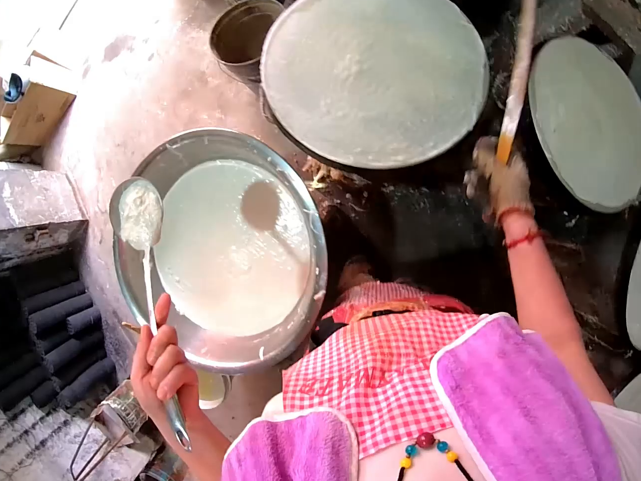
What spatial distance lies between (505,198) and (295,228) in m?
0.479

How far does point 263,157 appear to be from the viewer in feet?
2.003

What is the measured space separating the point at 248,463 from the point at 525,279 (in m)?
0.383

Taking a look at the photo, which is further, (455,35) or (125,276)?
(125,276)

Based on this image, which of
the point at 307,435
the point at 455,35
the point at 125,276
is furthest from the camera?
the point at 125,276

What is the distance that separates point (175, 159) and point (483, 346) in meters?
0.751

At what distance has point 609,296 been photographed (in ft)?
1.628

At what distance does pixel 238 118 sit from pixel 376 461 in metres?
1.397

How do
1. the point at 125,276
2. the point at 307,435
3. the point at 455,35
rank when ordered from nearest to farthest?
the point at 307,435 → the point at 455,35 → the point at 125,276

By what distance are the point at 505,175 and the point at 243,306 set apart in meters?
0.657

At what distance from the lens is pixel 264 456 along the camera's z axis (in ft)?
0.624

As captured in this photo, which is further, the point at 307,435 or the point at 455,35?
the point at 455,35

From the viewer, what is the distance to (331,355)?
30.9 cm

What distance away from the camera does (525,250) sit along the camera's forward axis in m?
0.339

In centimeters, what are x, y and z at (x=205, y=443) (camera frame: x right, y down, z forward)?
(-14.3, 23.1, 27.8)

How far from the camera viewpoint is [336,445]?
0.188m

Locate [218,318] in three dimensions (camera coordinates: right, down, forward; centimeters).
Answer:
(-27.6, 20.6, 76.7)

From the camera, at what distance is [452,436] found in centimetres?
17.7

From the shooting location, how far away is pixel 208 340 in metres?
0.774

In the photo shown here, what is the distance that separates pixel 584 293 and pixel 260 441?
2.851ft

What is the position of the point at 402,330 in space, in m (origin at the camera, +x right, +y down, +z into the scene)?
(0.086, 0.098, 0.310)

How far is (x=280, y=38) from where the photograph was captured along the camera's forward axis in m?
0.447

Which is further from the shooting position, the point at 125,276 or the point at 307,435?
the point at 125,276
